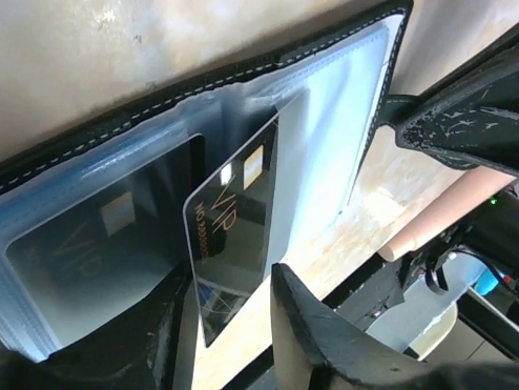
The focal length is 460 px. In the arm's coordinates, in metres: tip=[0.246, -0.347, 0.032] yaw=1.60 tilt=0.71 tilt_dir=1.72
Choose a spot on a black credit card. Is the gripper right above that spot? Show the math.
Black credit card: pixel (91, 260)
Where the gripper would land: (229, 272)
Offset right in the picture ≈ -0.039 m
Offset up in the picture ≈ 0.031 m
Picture right, in the arm's axes = (cos(yaw), sin(yaw)) = (cos(1.60), sin(1.60)) = (-0.029, 1.000)
Picture up, in the arm's axes = (-sin(yaw), cos(yaw)) = (-1.000, -0.029)
Move = offset right * picture right + offset up * picture up = -0.039 * (-0.029, 1.000) + 0.031 * (-1.000, -0.029) = (-0.030, -0.040) m
Goal = tip + move = (0.246, -0.347) + (-0.030, -0.040) = (0.216, -0.387) m
Distance to move = sqrt((-0.030)^2 + (-0.040)^2) = 0.050 m
Lined up (within 0.02 m)? 0.050 >= 0.02, so no
